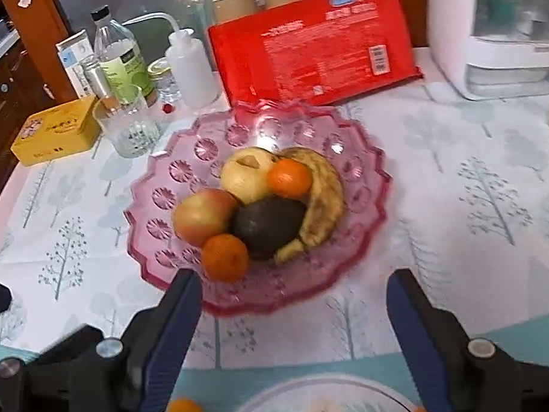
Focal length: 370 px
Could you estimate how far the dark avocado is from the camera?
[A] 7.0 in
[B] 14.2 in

[B] 14.2 in

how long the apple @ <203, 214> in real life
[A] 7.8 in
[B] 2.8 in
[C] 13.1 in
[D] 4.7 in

[B] 2.8 in

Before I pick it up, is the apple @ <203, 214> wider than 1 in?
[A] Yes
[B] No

[A] Yes

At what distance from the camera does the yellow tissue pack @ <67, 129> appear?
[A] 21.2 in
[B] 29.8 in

[A] 21.2 in

